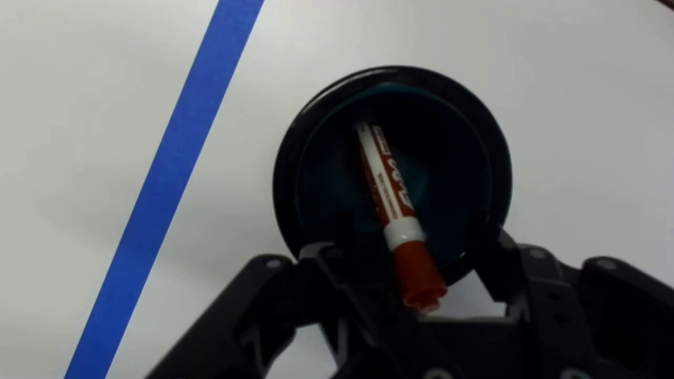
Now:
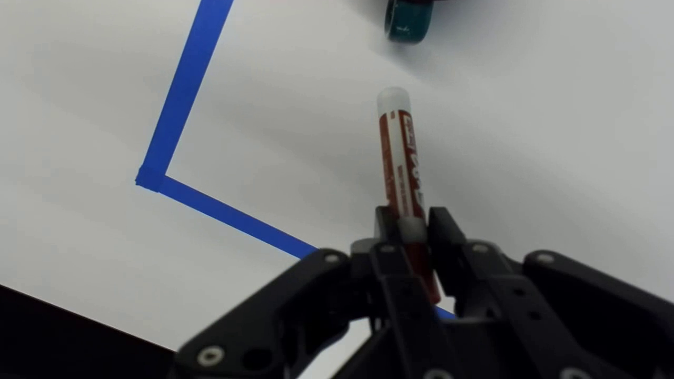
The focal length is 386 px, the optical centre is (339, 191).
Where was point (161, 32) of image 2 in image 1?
[47, 332]
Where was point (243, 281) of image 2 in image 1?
out of view
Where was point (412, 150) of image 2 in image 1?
moved
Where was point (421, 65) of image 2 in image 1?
hidden
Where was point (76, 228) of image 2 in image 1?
out of view
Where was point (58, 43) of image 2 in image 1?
out of view
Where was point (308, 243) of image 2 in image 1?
out of view
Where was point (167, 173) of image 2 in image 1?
out of view
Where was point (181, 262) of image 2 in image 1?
out of view
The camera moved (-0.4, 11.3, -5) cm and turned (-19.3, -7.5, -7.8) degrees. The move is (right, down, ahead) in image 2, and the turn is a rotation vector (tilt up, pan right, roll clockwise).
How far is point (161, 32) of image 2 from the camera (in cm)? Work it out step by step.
Same point in image 1: (47, 332)
Lens distortion: small
With the camera's turn undone = (47, 332) rotated by (19.3, 7.5, 7.8) degrees = (124, 159)
Parallax in y = 159 - 32 = 127 px
Pixels from centre = 159 - 191 = -32 px
Depth = (focal length * move down - pixels from centre * move ahead) / parallax = (386 * 11.3 - (-32) * (-5)) / 127 = (4361.8 - 160) / 127 = 4201.8 / 127 = 33.1 cm
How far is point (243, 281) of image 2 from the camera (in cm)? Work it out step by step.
Same point in image 1: out of view, so can't triangulate
Estimated depth ≈ 46.2 cm
